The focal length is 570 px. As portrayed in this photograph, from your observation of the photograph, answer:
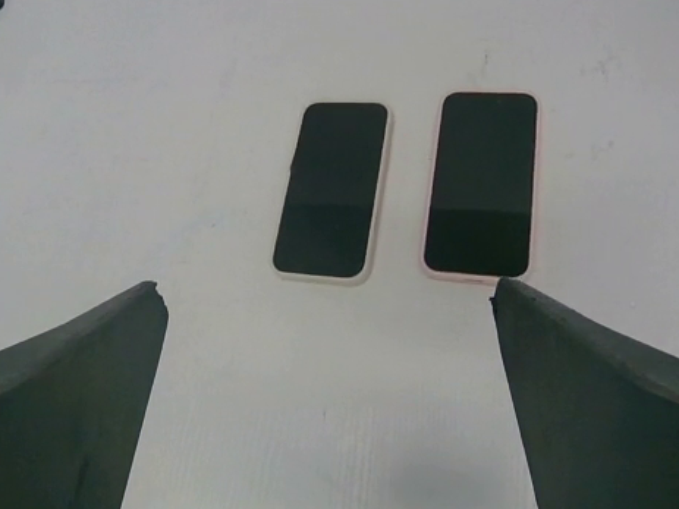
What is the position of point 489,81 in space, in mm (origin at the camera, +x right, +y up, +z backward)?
(118, 136, -445)

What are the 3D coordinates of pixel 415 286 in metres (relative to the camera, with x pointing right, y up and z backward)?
(0.053, -0.022, -0.401)

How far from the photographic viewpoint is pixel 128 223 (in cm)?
47.2

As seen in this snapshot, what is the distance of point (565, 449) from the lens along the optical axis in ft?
0.352

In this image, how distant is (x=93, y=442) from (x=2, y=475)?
0.094 ft

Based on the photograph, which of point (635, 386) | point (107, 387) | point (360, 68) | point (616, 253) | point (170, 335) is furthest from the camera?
point (360, 68)

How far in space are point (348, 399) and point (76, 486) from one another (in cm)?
29.2

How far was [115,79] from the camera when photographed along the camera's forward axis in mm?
534

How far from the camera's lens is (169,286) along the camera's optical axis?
44.3 cm

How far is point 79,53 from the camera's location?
558 millimetres

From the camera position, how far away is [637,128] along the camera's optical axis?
0.405 m

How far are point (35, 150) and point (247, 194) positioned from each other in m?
0.226

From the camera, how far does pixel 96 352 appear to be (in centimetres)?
10.8

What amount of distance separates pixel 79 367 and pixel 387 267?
0.318 meters

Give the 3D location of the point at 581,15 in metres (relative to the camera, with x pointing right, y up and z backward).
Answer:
(0.194, 0.192, -0.448)

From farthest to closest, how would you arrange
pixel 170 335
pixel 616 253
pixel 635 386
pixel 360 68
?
pixel 360 68 → pixel 170 335 → pixel 616 253 → pixel 635 386

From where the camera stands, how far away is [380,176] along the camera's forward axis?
0.431 m

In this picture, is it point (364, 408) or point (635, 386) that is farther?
point (364, 408)

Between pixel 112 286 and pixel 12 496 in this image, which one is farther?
pixel 112 286

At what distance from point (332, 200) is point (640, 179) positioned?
21.6cm

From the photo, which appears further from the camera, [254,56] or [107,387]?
[254,56]

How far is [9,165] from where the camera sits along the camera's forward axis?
0.526 metres

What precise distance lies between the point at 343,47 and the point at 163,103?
0.170 m
